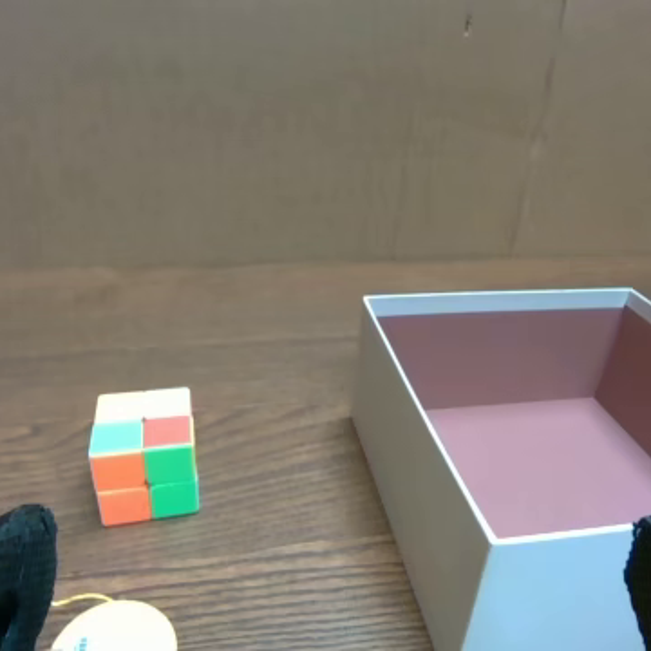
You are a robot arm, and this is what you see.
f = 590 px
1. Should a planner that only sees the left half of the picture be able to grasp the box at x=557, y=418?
no
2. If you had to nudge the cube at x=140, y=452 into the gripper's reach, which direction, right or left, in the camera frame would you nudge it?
right
